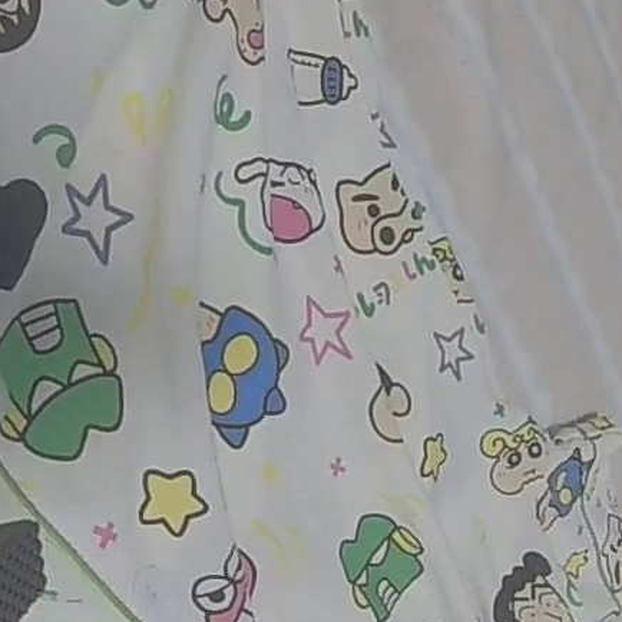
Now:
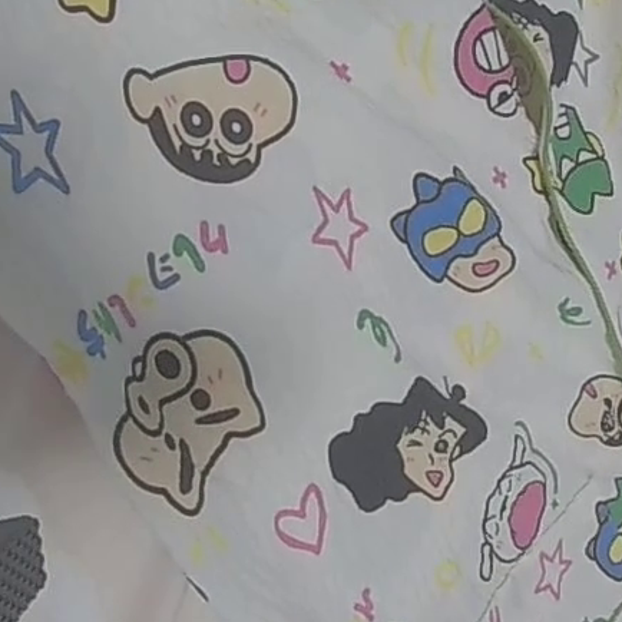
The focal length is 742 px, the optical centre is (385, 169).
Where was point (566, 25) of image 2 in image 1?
[22, 198]
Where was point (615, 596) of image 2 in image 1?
out of view
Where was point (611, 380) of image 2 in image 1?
out of view
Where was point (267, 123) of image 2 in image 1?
out of view
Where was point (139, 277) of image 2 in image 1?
out of view
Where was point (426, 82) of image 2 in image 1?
out of view
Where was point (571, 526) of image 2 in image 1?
out of view
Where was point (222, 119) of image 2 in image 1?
out of view
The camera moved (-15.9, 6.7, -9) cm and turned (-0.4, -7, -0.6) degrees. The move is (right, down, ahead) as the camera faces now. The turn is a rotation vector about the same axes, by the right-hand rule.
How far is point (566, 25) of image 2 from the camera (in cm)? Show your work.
Match in image 1: (22, 198)
Lens distortion: too large to triangulate
Depth ≈ 30.9 cm
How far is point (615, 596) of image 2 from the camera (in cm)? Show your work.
Match in image 1: out of view, so can't triangulate
Depth ≈ 30.6 cm
